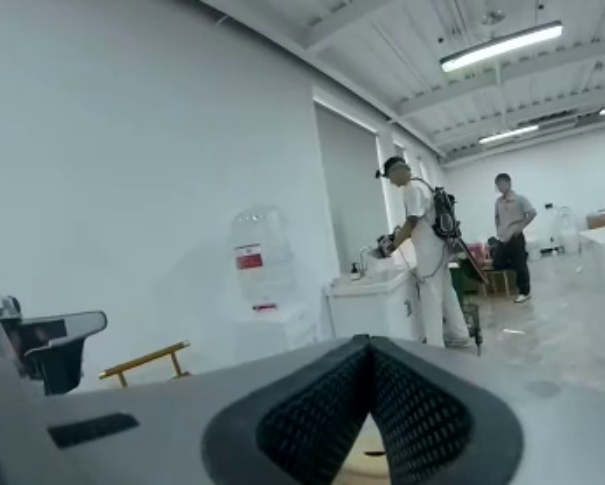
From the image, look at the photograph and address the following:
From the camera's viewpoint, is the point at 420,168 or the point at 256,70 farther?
the point at 420,168

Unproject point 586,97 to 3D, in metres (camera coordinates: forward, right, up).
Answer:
(2.503, 4.843, 2.491)

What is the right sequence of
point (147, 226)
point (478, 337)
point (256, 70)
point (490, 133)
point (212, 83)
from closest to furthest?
point (147, 226), point (212, 83), point (256, 70), point (478, 337), point (490, 133)

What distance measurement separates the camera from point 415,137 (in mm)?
4402

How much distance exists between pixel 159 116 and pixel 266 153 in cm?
74.6

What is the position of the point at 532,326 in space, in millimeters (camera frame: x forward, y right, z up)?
(1893, 2114, -887)

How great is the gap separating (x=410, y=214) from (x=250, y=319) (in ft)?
4.632

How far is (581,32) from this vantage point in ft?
4.507

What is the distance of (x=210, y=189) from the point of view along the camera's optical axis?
1.507m

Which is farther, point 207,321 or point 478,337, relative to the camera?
point 478,337

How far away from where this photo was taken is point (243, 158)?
1698 millimetres

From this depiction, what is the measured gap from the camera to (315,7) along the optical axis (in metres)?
1.713

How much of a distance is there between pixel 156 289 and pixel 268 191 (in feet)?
3.046

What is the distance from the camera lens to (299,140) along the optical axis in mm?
2119

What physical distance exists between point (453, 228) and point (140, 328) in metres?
2.037

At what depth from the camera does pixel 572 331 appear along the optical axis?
4.929 feet

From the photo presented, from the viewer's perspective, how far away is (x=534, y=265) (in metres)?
3.937

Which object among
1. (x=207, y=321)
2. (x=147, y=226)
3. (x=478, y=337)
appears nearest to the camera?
(x=147, y=226)

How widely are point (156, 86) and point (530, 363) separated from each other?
9.895 feet

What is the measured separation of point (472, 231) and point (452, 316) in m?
3.647

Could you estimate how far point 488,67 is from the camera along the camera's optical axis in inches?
95.27

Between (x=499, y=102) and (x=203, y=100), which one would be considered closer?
(x=203, y=100)

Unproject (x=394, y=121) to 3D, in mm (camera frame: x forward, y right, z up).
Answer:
(3691, 1380, 1891)
